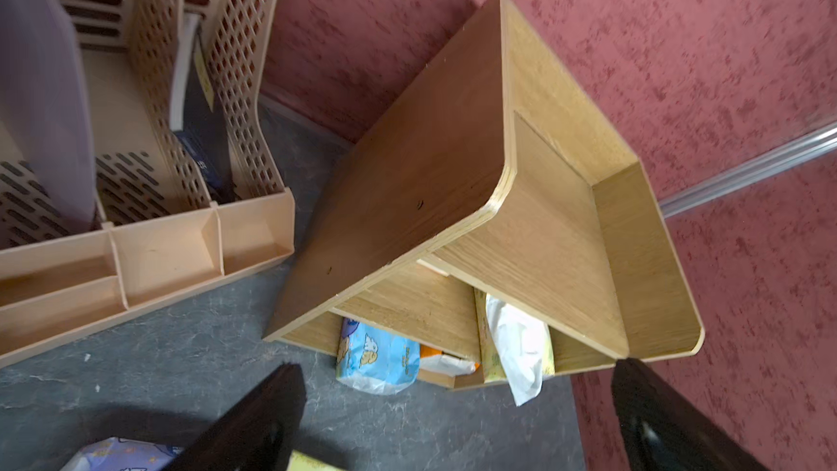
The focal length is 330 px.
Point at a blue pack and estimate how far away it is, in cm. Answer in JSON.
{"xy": [377, 357], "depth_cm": 43.9}
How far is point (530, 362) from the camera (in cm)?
38.9
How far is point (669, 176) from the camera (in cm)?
78.5
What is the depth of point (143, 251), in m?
0.338
